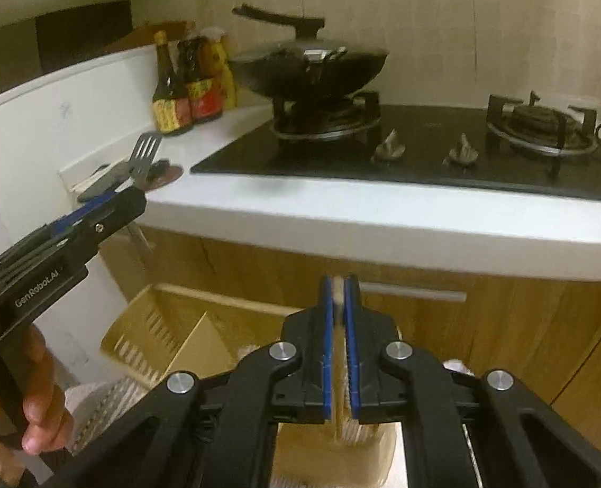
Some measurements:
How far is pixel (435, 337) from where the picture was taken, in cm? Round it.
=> 39 centimeters
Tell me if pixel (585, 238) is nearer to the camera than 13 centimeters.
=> no
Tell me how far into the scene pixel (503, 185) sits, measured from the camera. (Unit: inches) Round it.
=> 13 inches
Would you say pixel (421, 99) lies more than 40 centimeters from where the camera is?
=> yes
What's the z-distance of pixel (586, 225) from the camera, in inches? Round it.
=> 9 inches
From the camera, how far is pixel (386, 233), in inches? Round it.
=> 12 inches
